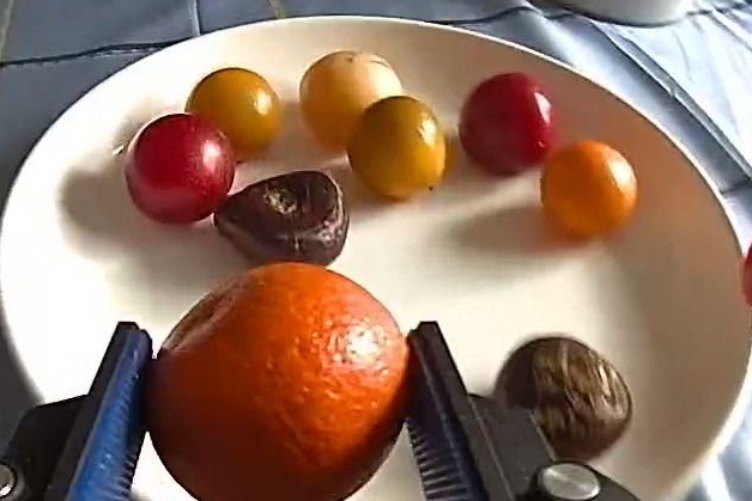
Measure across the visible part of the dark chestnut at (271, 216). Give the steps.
Real size: about 4.6 cm
Edge pixels: (213, 216), (349, 218)
Size in pixels = sqrt((349 - 213)^2 + (218 - 216)^2) = 136 px
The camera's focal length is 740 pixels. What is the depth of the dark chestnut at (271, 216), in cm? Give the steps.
Depth = focal length * real size / size in pixels = 740 * 4.6 / 136 = 25.0 cm
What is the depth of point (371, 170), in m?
0.270
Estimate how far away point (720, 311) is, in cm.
21.2
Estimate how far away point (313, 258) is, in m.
0.243
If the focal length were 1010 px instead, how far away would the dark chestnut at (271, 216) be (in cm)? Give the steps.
Depth = focal length * real size / size in pixels = 1010 * 4.6 / 136 = 34.2 cm
